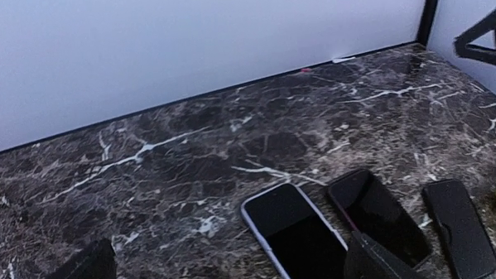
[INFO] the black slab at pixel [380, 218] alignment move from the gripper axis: right by 18.1 centimetres, then down by 14.8 centimetres
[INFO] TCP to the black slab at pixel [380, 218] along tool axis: 14.4 centimetres
